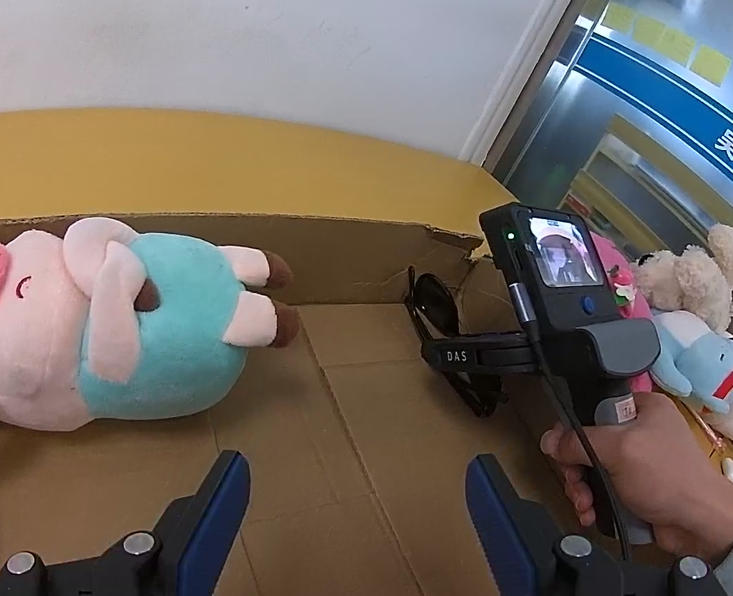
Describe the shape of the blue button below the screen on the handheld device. Round
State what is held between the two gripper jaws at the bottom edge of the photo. Nothing
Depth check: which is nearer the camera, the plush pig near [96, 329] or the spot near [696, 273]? The plush pig is closest.
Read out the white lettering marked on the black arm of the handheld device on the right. The white lettering reads "DAS".
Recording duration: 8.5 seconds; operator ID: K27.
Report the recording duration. The recording duration is 8.5 seconds.
